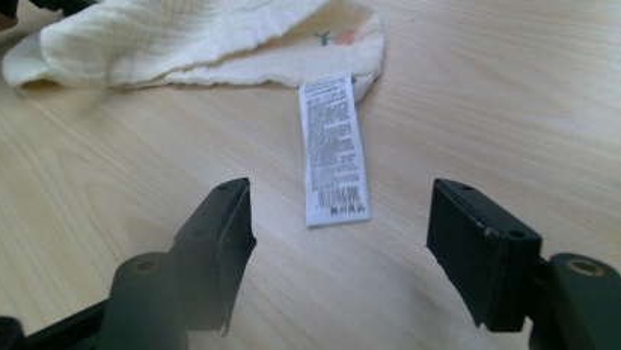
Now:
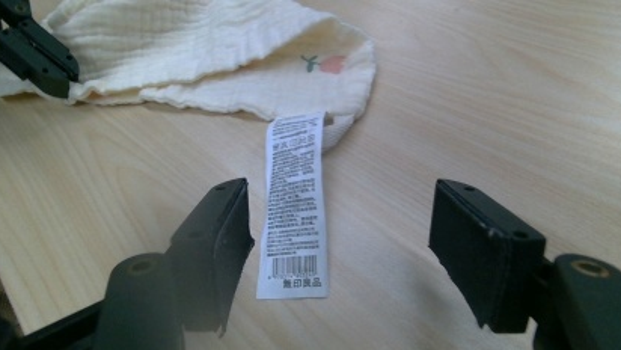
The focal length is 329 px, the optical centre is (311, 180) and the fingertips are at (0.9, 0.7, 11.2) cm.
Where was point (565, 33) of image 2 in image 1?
[510, 40]
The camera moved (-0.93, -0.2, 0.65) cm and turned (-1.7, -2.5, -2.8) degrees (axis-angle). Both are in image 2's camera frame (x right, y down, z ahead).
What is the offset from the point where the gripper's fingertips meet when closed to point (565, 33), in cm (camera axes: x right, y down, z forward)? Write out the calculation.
Same point in image 1: (510, 40)
Lens distortion: small
With the camera's turn undone = (510, 40) rotated by (1.7, 2.5, 2.8) degrees = (540, 35)
Parallax in x = 540 - 565 = -25 px
Pixels from centre = 540 - 311 = 229 px
Depth = (focal length * move right - pixels from centre * move ahead) / parallax = (329 * (-0.93) - 229 * 0.65) / (-25) = (-305.97 - 148.85) / (-25) = -454.82 / (-25) = 18.2 cm
Right of the camera: about 14.2 cm
Down from the camera: about -8.2 cm
Offset = (right, down, depth) - fingertips = (14.2, -8.2, 18.2) - (0.9, 0.7, 11.2) = (13.3, -8.9, 7.0) cm
Between the fingers? no
